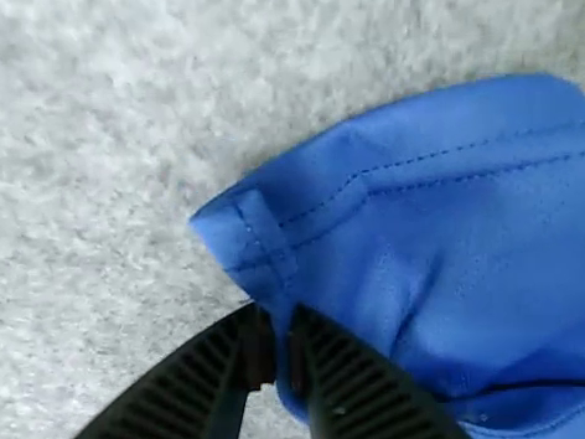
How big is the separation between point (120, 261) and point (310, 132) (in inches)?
2.48

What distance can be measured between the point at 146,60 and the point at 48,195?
0.143ft

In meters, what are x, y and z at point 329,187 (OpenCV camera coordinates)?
(0.008, -0.007, 0.130)

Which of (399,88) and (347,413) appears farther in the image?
(399,88)

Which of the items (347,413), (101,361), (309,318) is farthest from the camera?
(101,361)

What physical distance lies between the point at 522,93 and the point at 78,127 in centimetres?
10.0

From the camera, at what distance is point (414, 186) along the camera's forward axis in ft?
0.429

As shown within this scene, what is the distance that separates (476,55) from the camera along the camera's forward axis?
12.6cm

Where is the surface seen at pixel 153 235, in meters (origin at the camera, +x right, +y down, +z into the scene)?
(-0.037, 0.004, 0.149)

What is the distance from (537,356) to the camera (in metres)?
0.151

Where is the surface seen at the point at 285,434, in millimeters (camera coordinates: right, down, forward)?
(-2, 73, 192)

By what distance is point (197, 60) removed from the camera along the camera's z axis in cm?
12.5

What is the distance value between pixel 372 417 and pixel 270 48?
0.258ft

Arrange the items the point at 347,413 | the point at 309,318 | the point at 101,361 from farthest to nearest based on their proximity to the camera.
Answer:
the point at 101,361 → the point at 309,318 → the point at 347,413

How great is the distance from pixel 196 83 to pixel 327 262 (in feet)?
0.169

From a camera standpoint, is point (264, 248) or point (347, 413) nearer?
point (347, 413)

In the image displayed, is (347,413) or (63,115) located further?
(63,115)

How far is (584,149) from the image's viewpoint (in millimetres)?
127

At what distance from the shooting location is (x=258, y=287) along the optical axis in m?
0.130

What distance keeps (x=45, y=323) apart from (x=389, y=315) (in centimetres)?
9.8

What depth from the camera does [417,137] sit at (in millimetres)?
125

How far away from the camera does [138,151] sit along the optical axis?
0.443 feet

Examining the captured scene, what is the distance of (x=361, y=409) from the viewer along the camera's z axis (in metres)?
0.095
